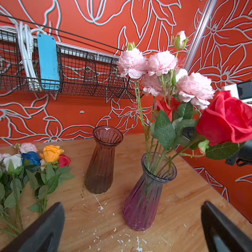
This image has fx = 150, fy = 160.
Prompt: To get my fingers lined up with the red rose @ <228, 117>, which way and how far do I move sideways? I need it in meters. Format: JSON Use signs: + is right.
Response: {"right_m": 0.113}

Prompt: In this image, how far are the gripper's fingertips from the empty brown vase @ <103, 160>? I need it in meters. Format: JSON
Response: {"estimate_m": 0.392}

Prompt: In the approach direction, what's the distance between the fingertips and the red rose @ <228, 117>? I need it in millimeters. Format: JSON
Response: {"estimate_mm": 93}

